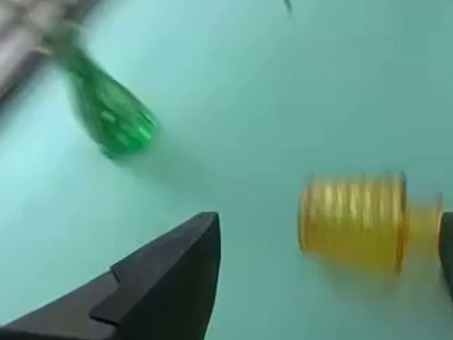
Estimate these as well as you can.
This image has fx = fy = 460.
In comparison with the green vase at (117, 118), is the yellow vase at (365, 228) positioned left or right in the photo? Answer: right
Is the green vase at (117, 118) too wide to fit between gripper fingers that open to 8.3 cm? Answer: no
The green vase at (117, 118) stays where it is. Does the yellow vase at (365, 228) need to move up or down in the image to get there? Answer: up
